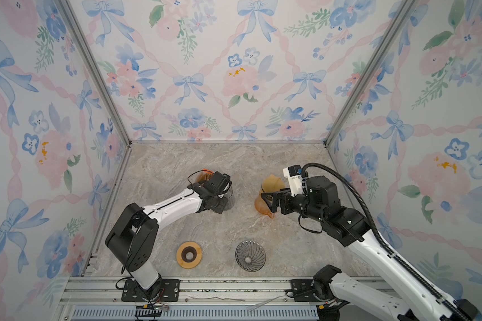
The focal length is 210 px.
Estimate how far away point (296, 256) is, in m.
0.840
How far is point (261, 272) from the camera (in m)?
0.800
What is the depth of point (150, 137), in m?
1.259
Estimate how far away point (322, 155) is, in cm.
119.4
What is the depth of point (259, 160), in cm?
116.9
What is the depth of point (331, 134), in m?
1.222
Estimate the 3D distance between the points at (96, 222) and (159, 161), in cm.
41.2
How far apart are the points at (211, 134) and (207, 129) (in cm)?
4.3
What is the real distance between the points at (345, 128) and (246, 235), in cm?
79.8
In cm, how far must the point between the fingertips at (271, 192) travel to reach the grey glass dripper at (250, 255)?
27.5
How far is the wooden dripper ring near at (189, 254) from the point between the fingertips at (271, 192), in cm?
41.2
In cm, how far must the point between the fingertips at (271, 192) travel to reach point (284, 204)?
11.1
